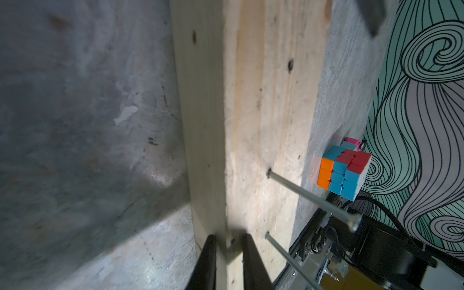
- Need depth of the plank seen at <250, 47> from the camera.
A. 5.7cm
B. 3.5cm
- A.
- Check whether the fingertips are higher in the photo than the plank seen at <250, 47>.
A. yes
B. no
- B.
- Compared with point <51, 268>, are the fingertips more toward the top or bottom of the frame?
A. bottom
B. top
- B.
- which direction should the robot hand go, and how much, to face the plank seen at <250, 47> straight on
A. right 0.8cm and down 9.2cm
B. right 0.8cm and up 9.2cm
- B.
